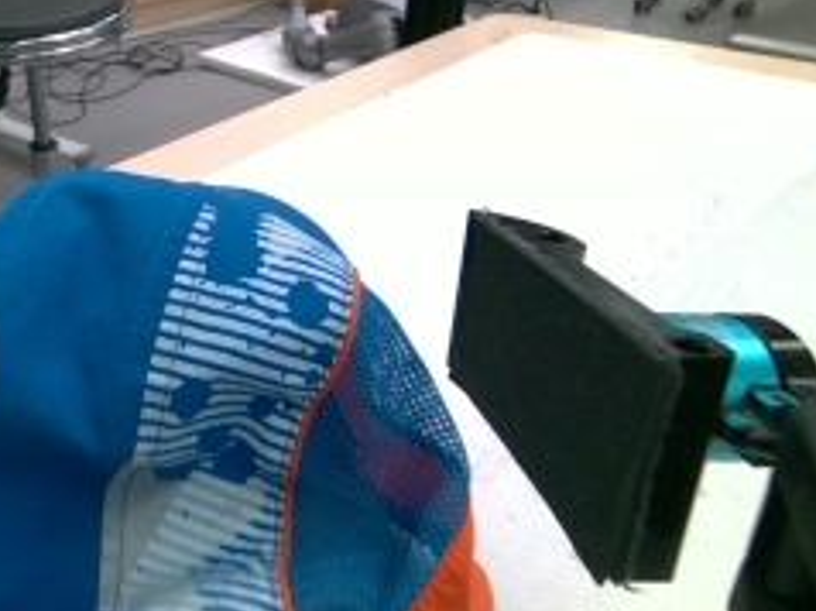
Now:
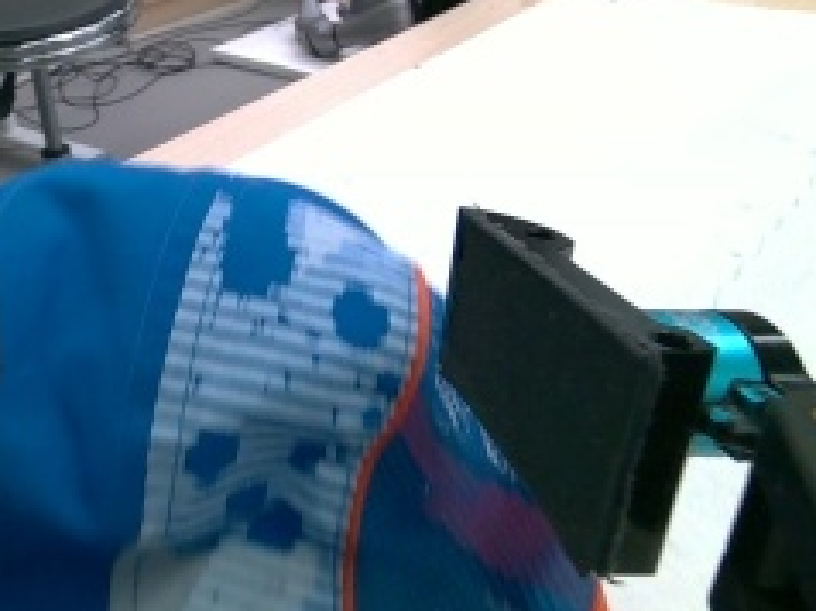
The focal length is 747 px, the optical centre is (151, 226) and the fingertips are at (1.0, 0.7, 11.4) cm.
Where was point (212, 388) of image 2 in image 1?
[194, 348]
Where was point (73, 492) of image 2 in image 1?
[85, 418]
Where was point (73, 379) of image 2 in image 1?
[90, 338]
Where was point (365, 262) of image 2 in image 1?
[314, 262]
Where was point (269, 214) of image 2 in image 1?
[244, 221]
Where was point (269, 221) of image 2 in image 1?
[244, 226]
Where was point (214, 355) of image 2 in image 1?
[197, 323]
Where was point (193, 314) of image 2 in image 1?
[183, 292]
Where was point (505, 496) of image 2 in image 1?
[412, 448]
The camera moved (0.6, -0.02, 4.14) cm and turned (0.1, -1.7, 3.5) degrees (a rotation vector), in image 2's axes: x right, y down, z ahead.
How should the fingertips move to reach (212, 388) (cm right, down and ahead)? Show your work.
Match in image 1: (194, 348)
Lens distortion: small
Corrected for the turn = (194, 348) rotated by (-0.1, 1.7, -3.5) degrees = (224, 346)
Disparity in y = 346 - 388 = -42 px
Pixels from centre = 346 - 226 = 120 px
Depth = (focal length * move down - pixels from centre * move ahead) / disparity = (747 * (-0.02) - 120 * 4.14) / (-42) = (-14.94 - 496.8) / (-42) = -511.74 / (-42) = 12.2 cm
Right of the camera = (x - centre x) * depth / focal length = (212 - 151) * 12.2 / 747 = 1.0 cm
Down from the camera = (y - centre y) * depth / focal length = (388 - 226) * 12.2 / 747 = 2.6 cm
From the fingertips = (right, down, depth) - fingertips = (1.0, 2.6, 12.2) - (1.0, 0.7, 11.4) = (0.0, 1.9, 0.8) cm
If I closed now, would that point be between the fingertips? no
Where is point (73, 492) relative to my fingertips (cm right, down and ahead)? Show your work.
Match in image 1: (85, 418)
Lens distortion: small
Corrected for the turn = (85, 418) rotated by (-0.1, 1.7, -3.5) degrees = (119, 422)
Disparity in y = 422 - 492 = -70 px
Pixels from centre = 422 - 226 = 196 px
Depth = (focal length * move down - pixels from centre * move ahead) / disparity = (747 * (-0.02) - 196 * 4.14) / (-70) = (-14.94 - 811.44) / (-70) = -826.38 / (-70) = 11.8 cm
Right of the camera = (x - centre x) * depth / focal length = (73 - 151) * 11.8 / 747 = -1.2 cm
Down from the camera = (y - centre y) * depth / focal length = (492 - 226) * 11.8 / 747 = 4.2 cm
From the fingertips = (right, down, depth) - fingertips = (-1.2, 4.2, 11.8) - (1.0, 0.7, 11.4) = (-2.2, 3.5, 0.4) cm
If I closed now, would that point be between the fingertips? no
